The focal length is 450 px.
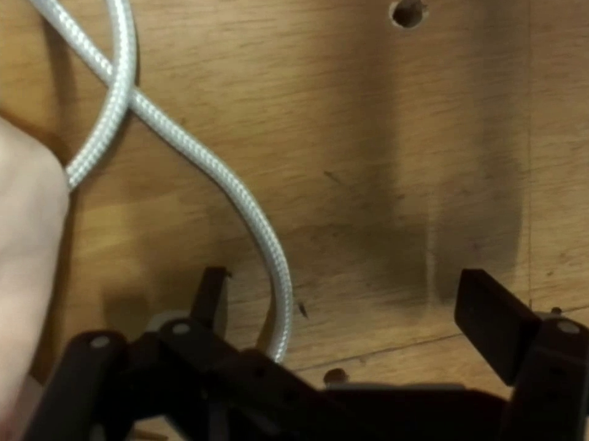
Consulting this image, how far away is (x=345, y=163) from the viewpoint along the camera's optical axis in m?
0.156

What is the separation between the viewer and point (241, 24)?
139 millimetres

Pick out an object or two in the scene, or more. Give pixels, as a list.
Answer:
- thin white cord (257, 224)

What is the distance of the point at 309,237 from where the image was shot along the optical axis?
160mm

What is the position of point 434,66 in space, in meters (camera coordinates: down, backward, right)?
(-0.051, -0.153, 0.046)

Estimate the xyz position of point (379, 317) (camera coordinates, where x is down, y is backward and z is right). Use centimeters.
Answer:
(3.7, -17.2, 3.2)

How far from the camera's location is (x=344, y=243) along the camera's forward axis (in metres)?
0.163

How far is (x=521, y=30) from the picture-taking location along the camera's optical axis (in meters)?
0.155

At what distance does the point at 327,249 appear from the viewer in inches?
6.38

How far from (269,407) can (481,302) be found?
0.318 ft

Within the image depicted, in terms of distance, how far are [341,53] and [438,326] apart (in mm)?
107

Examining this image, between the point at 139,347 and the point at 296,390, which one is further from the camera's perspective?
the point at 139,347

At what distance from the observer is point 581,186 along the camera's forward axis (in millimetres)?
174

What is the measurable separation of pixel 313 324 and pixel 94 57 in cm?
11.6

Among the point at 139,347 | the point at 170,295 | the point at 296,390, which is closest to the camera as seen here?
the point at 296,390

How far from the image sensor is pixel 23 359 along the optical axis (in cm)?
12.1

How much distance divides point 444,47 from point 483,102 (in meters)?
0.023

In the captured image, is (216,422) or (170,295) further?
(170,295)
